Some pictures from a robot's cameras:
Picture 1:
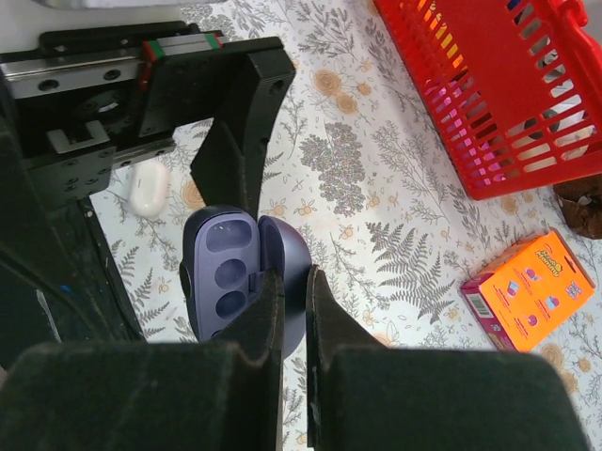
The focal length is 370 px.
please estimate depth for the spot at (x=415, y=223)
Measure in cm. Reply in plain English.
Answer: The spot at (x=415, y=223) sits about 50.3 centimeters away.
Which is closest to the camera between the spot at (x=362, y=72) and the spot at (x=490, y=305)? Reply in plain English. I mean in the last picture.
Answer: The spot at (x=490, y=305), it seems.
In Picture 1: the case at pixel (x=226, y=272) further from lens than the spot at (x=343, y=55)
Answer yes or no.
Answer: no
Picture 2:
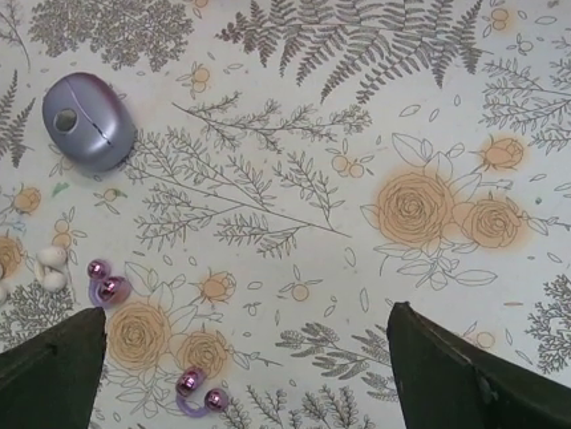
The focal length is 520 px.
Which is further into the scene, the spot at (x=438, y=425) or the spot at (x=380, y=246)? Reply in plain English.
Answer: The spot at (x=380, y=246), it's more distant.
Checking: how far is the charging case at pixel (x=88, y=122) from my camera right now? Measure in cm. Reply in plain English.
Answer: I'd say 30.1 centimeters.
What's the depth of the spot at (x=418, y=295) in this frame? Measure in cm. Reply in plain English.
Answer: Roughly 27.9 centimeters.
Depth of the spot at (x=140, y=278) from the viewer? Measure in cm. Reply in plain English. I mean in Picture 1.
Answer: Looks like 41.2 centimeters.
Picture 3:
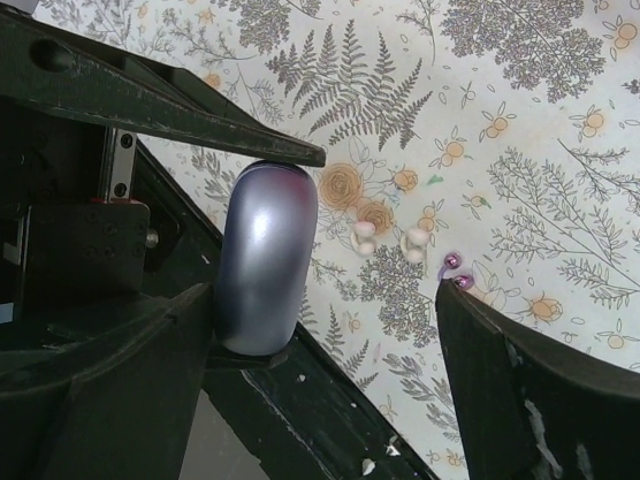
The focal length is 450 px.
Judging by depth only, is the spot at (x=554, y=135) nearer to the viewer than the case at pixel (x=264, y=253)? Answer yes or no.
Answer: no
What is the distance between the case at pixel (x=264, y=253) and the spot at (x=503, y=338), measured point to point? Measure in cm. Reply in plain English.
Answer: Around 7.3 centimeters, point to point.
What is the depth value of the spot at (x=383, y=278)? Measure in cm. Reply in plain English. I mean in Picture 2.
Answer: It's 28.4 centimeters away.
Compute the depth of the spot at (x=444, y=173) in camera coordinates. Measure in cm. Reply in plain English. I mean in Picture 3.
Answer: About 34.5 centimeters.
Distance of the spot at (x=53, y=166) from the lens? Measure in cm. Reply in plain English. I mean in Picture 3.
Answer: Around 16.9 centimeters.
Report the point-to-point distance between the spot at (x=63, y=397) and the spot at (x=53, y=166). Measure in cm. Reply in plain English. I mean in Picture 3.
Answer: Straight line: 13.0 centimeters.
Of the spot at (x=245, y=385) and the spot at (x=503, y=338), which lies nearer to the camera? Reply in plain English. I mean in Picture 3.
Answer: Going with the spot at (x=503, y=338).
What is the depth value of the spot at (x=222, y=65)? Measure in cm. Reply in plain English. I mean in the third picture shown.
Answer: It's roughly 43.6 centimeters from the lens.
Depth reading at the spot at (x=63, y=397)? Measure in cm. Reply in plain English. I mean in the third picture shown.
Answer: Its depth is about 6.6 centimeters.
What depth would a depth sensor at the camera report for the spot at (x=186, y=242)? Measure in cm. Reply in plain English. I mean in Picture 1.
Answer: It's 14.1 centimeters away.
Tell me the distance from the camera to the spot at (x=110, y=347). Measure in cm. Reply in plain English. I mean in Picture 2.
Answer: Depth: 29.3 centimeters.
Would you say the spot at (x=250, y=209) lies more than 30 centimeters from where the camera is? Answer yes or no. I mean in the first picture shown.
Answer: no
